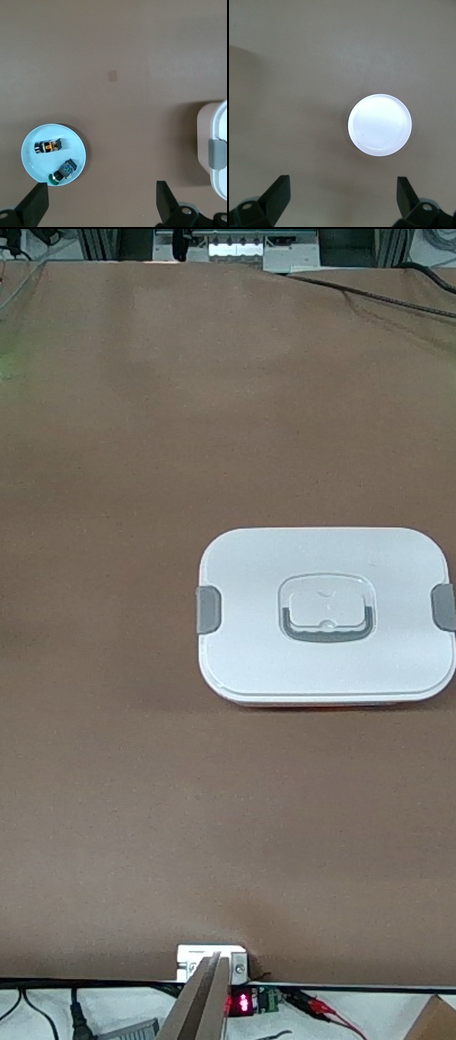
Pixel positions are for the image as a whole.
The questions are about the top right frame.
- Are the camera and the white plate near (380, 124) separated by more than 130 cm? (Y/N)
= N.
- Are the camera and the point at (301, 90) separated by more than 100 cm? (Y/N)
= N.
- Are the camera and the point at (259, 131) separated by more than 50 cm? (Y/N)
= Y.
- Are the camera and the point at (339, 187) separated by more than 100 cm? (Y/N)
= N.
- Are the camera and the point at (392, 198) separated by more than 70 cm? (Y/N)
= N.
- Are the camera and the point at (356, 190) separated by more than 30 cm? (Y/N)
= Y.
